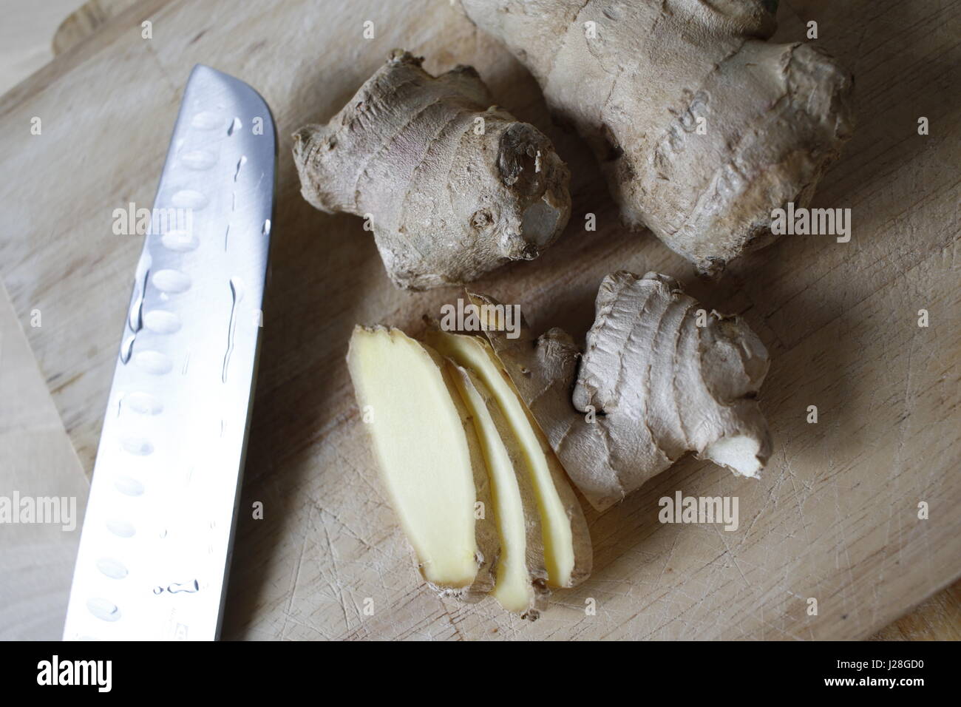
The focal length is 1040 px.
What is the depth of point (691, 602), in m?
0.28
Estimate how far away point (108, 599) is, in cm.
28.8
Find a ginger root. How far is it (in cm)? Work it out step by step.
Position in the image: (641, 387)
Opposite edges: (506, 370), (753, 398)
Size in pixels = sqrt((753 - 506)^2 + (398 - 370)^2) = 249 px
True size ≈ 6.3 cm
Depth = focal length * true size / size in pixels = 1040 * 6.3 / 249 = 26.3 cm
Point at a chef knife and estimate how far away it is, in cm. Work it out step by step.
Position in the image: (182, 384)
Opposite edges: (137, 638), (236, 80)
Size in pixels = sqrt((236 - 137)^2 + (638 - 80)^2) = 567 px
True size ≈ 15.7 cm
Depth = focal length * true size / size in pixels = 1040 * 15.7 / 567 = 28.8 cm
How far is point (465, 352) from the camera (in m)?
0.28
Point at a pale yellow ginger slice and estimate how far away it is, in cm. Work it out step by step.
Position in the image: (426, 457)
Opposite edges: (380, 328), (476, 594)
Size in pixels = sqrt((476 - 380)^2 + (594 - 328)^2) = 283 px
True size ≈ 7.5 cm
Depth = focal length * true size / size in pixels = 1040 * 7.5 / 283 = 27.6 cm
